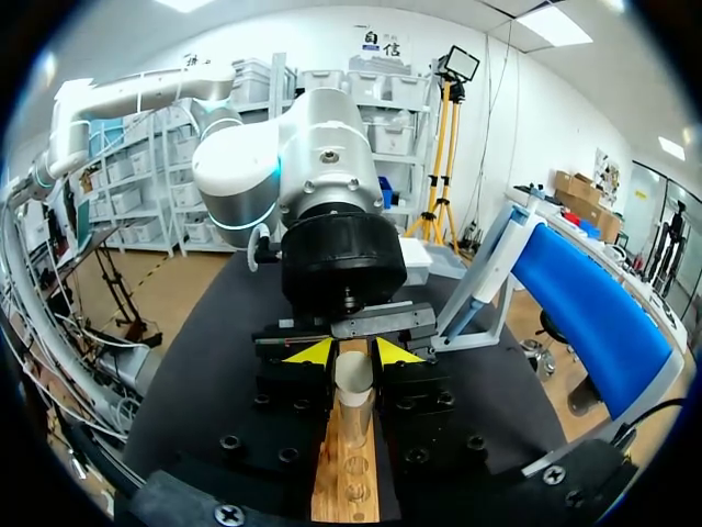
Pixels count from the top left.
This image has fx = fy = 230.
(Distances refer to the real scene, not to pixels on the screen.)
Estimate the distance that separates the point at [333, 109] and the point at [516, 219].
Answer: 22.8 cm
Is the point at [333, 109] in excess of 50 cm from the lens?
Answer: no
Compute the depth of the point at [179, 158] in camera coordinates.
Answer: 156.0 cm
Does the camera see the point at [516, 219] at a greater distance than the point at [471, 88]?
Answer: no
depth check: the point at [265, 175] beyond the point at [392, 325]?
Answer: yes
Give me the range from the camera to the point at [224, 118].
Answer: 33.3 cm
